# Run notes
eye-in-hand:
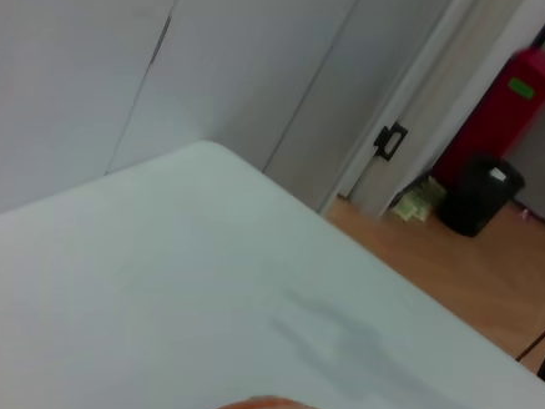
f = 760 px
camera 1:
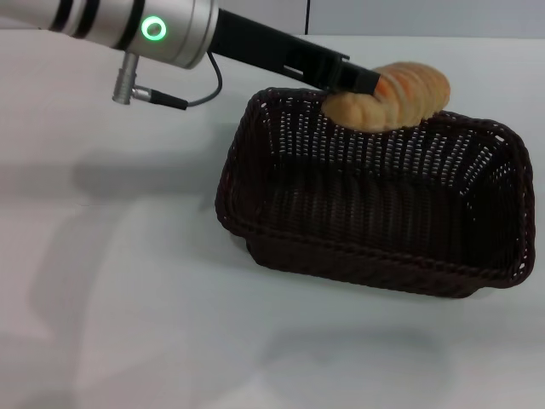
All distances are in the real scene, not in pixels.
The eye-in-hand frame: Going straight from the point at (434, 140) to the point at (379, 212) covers 0.28 meters.
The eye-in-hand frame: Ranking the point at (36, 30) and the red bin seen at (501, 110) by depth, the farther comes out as the red bin seen at (501, 110).
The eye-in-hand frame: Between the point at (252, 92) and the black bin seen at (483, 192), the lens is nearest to the point at (252, 92).
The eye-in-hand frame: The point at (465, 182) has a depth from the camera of 2.62 meters.
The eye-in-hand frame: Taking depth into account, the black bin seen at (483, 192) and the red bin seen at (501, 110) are 0.31 meters apart.
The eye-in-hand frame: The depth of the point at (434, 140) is 2.28 meters.
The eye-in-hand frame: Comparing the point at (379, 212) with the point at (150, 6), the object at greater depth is the point at (379, 212).
